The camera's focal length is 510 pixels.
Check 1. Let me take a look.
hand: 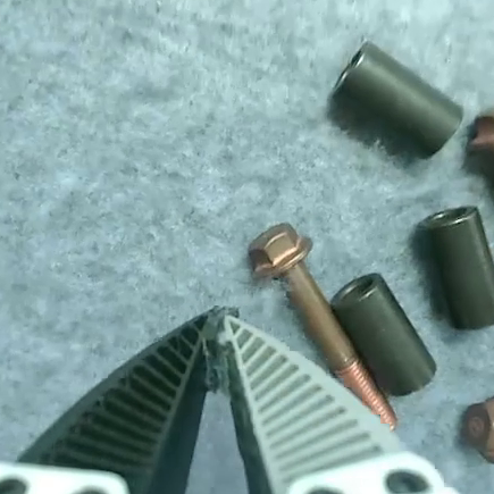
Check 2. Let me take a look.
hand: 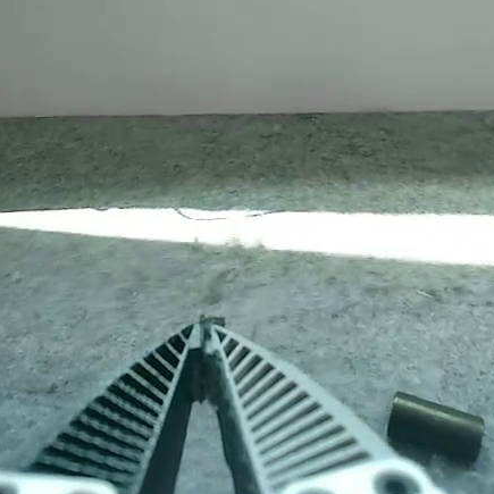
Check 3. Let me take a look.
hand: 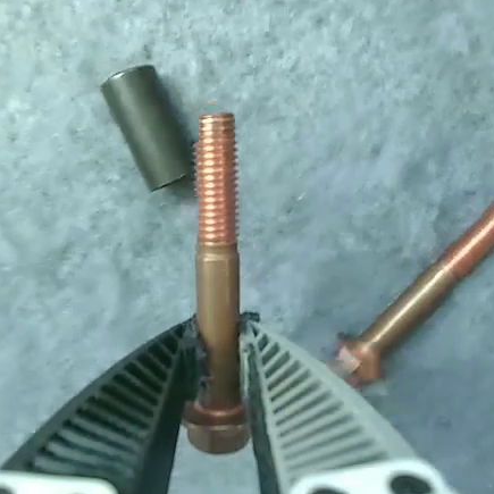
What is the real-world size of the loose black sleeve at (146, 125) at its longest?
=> 1.3 in
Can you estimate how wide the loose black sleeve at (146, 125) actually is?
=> 0.6 in
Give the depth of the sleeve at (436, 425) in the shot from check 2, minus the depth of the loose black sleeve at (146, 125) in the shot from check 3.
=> 2.1 in
